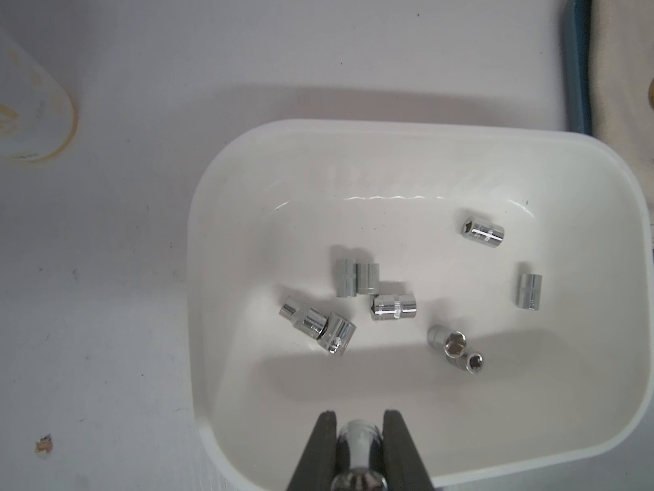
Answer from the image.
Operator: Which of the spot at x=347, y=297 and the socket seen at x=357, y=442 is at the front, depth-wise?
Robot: The socket seen at x=357, y=442
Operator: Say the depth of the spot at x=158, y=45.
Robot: 0.198 m
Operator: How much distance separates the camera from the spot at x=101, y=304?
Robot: 0.180 m
